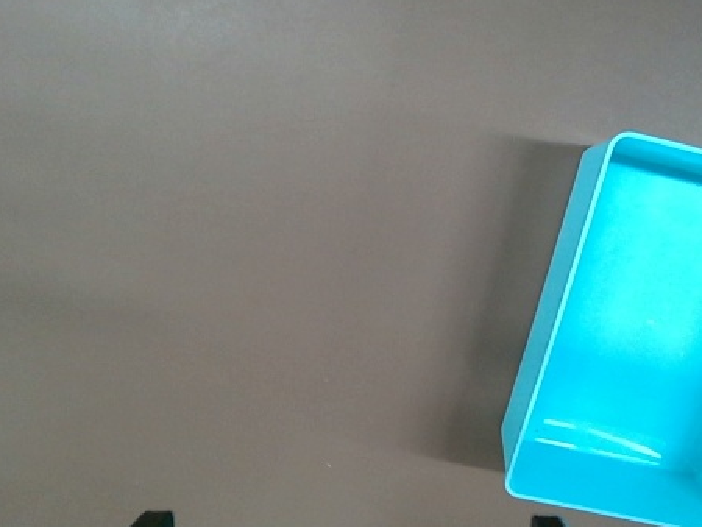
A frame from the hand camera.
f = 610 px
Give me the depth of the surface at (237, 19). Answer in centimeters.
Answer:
55.8 centimeters.
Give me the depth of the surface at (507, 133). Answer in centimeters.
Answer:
55.4 centimeters.
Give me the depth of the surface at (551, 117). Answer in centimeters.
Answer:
54.7 centimeters.
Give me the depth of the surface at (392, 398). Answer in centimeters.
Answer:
61.2 centimeters.
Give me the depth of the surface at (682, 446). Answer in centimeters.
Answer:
59.1 centimeters.
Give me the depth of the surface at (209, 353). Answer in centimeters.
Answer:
62.1 centimeters.
